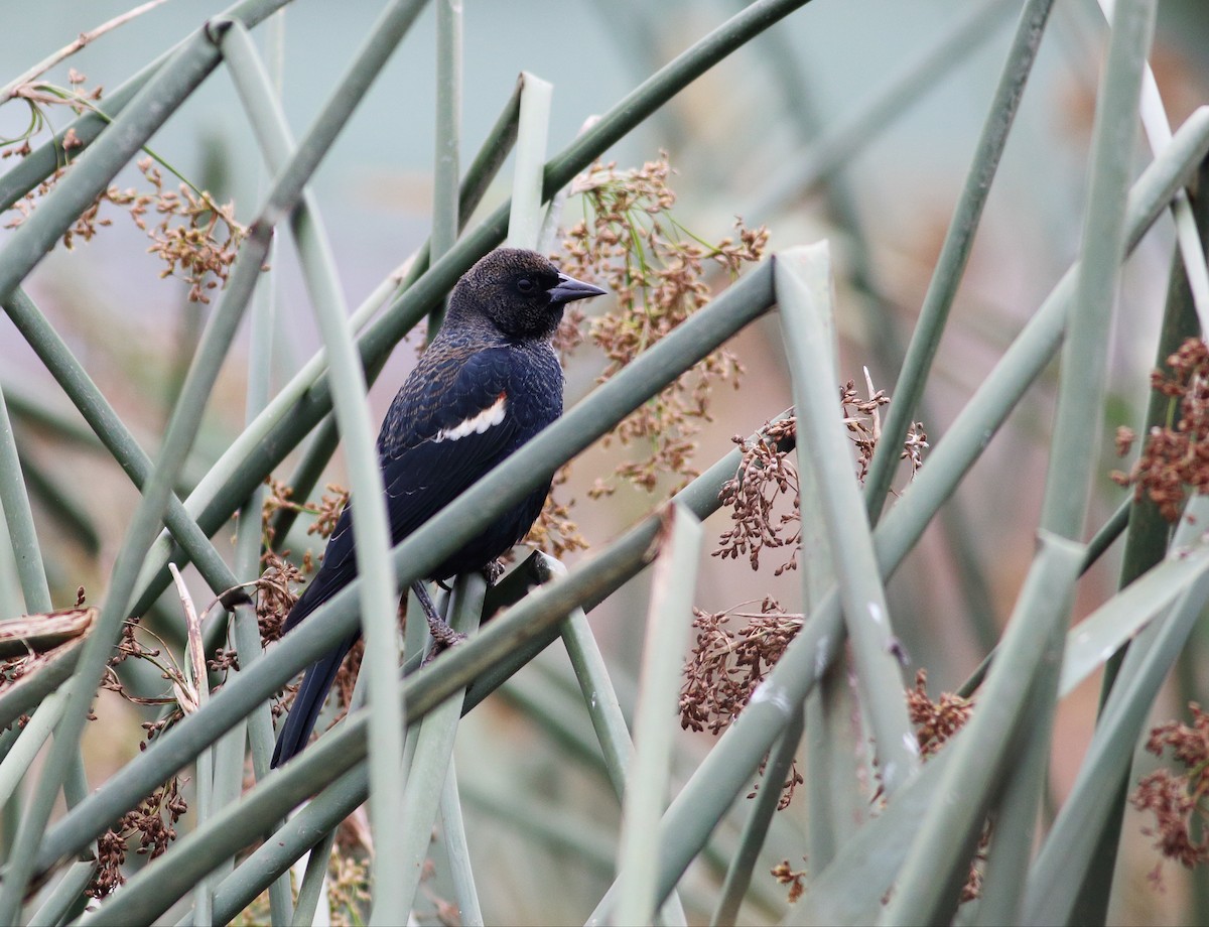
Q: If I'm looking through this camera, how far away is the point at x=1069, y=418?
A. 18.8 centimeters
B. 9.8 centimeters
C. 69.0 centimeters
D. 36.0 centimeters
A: D
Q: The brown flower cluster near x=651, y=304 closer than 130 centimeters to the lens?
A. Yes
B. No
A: A
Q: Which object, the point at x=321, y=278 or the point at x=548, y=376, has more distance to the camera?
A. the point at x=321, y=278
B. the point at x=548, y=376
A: B
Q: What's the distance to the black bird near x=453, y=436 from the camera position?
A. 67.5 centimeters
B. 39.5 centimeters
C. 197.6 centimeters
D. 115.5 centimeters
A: A
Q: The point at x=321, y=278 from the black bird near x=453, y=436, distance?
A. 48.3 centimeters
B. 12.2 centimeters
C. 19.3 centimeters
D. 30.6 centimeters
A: D
